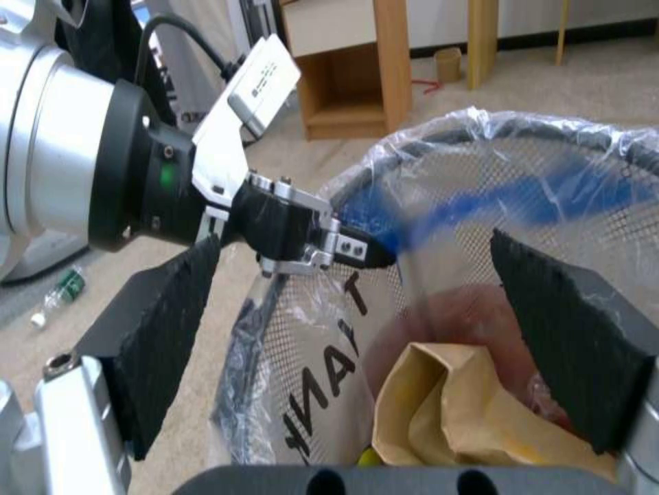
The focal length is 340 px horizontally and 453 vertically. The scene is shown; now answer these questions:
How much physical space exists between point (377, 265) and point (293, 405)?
103mm

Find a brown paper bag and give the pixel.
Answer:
(446, 405)

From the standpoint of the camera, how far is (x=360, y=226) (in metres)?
0.261

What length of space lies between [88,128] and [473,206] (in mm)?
248

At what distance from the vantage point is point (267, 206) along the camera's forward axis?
0.206 meters

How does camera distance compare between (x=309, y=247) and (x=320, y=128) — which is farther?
(x=320, y=128)

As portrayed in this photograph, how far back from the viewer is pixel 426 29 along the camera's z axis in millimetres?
1843

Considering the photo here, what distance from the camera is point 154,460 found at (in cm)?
60.9

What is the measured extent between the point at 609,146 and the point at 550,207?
0.137 feet

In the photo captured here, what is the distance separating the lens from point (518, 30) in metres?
1.655

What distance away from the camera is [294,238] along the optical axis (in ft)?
0.706

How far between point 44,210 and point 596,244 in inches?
12.78

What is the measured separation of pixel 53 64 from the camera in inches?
6.97

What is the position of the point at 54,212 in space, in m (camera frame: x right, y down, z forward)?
(-0.153, -0.016, 0.186)

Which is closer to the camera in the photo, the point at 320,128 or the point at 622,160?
the point at 622,160

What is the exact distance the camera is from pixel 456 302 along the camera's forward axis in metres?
0.285

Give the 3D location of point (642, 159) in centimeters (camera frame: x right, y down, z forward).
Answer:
(16.7, -3.7, 17.8)

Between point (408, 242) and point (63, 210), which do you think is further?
point (408, 242)
